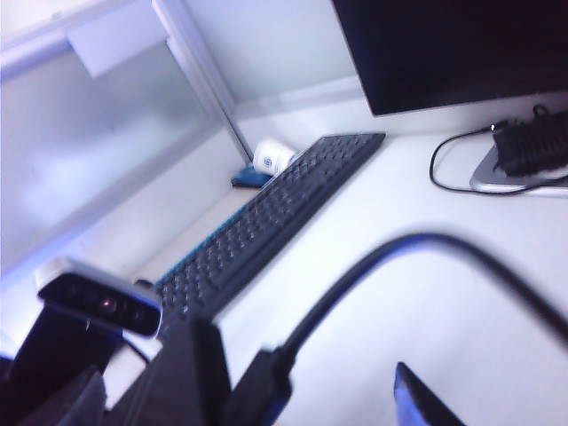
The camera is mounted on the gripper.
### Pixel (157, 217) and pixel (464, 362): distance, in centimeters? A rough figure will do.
66

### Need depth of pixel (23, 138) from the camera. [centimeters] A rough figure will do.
68

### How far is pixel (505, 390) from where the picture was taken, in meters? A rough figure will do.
0.27

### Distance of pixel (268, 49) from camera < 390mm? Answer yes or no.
No

